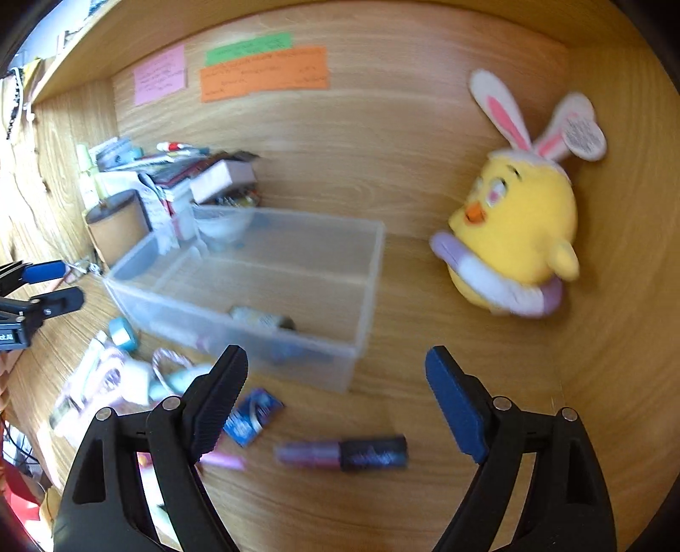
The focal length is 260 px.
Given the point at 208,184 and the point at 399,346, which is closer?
the point at 399,346

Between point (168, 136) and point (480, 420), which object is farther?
point (168, 136)

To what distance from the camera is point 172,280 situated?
0.291m

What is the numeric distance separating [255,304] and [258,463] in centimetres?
16.8

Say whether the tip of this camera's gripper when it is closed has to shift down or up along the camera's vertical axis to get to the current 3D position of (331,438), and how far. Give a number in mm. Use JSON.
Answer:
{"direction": "down", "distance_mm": 81}

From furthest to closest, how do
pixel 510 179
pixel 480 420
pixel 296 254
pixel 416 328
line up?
pixel 296 254, pixel 416 328, pixel 510 179, pixel 480 420

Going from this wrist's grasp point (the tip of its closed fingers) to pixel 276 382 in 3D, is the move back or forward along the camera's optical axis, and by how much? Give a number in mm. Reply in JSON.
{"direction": "forward", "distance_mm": 79}

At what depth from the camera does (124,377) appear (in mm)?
157

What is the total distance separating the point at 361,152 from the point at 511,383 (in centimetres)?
32.7

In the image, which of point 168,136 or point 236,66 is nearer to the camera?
point 236,66

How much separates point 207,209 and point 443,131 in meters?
0.317

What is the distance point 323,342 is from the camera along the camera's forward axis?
0.155m

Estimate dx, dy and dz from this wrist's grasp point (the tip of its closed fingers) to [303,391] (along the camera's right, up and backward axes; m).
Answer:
(-0.027, -0.054, -0.074)

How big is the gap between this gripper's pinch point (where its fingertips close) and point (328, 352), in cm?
2.8

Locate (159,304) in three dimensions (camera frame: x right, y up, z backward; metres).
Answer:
(-0.141, -0.018, -0.177)

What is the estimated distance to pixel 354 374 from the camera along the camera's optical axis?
21.6 cm

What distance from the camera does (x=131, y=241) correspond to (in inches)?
11.14

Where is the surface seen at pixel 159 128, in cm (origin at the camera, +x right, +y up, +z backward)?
(-32.6, 28.5, -34.4)

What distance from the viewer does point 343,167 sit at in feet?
1.115

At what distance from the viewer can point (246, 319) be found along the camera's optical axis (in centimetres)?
20.1

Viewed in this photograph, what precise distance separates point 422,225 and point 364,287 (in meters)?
0.148

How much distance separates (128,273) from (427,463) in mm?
330

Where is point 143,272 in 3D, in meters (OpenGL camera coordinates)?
(-0.218, 0.011, -0.243)

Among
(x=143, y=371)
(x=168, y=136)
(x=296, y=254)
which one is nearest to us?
(x=143, y=371)

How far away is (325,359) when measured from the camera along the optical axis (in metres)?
0.165

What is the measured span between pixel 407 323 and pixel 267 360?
0.473 feet

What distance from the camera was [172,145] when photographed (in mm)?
347
